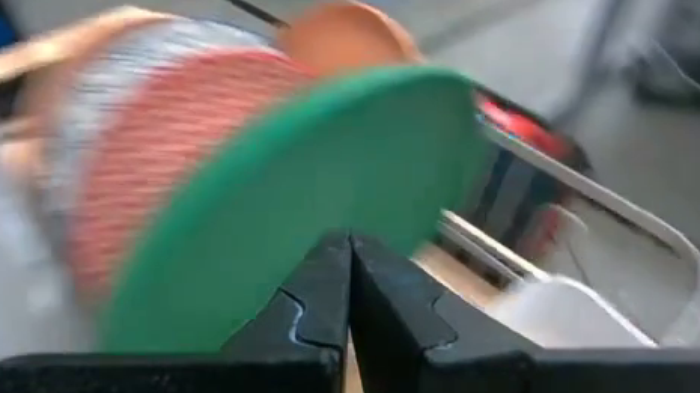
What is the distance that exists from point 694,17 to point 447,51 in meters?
0.962

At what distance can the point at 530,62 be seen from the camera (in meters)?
2.314

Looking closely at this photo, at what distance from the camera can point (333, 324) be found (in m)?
0.066

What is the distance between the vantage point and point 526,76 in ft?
7.313

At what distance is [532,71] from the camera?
2261mm

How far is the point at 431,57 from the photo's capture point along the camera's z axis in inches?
92.67

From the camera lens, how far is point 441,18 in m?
2.646

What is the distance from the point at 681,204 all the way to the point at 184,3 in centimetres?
254.0

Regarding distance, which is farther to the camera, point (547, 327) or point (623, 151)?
point (623, 151)

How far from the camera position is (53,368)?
0.035 meters

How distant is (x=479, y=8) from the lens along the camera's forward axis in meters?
2.731

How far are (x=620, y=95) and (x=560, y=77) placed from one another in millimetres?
251

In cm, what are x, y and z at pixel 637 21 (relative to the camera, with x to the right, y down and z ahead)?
(102.7, -62.6, 178.5)

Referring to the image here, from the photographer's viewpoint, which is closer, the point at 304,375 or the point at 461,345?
the point at 304,375

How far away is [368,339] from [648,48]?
2152 mm

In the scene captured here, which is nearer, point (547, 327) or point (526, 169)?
point (547, 327)

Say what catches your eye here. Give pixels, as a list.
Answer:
- green plate [316, 184]

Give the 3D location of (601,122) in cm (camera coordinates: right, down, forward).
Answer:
(101.7, -30.2, 204.5)
